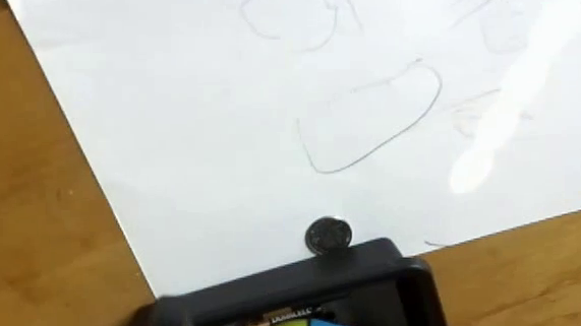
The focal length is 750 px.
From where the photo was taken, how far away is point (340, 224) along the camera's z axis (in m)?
0.390

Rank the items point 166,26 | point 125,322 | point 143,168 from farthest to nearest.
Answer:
point 125,322
point 143,168
point 166,26

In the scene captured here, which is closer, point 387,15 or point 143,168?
point 387,15

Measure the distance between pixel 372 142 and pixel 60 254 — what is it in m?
0.176

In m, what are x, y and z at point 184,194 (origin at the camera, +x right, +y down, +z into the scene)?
(-0.054, 0.016, 0.380)

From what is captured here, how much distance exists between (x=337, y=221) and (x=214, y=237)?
6.5 centimetres

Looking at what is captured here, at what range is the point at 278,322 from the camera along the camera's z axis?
389 millimetres

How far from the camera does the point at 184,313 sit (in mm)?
144

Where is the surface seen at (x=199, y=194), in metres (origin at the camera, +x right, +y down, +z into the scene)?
(-0.047, 0.016, 0.380)

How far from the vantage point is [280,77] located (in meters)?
0.355

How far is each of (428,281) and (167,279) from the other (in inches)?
5.50

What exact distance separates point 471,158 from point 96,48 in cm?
18.9

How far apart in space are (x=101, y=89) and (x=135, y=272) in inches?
4.14

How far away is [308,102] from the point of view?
361 millimetres

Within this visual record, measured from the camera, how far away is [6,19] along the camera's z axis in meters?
0.340

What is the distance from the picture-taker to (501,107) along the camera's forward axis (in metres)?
0.364

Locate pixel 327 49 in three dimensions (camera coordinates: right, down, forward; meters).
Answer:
(0.016, -0.052, 0.350)

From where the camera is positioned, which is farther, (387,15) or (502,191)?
(502,191)

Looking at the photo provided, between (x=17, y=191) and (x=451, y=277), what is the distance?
234 millimetres

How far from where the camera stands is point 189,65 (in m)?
0.351

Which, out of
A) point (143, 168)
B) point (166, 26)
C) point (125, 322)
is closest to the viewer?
point (166, 26)

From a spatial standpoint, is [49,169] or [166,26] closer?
[166,26]

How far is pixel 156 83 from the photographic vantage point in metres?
0.354
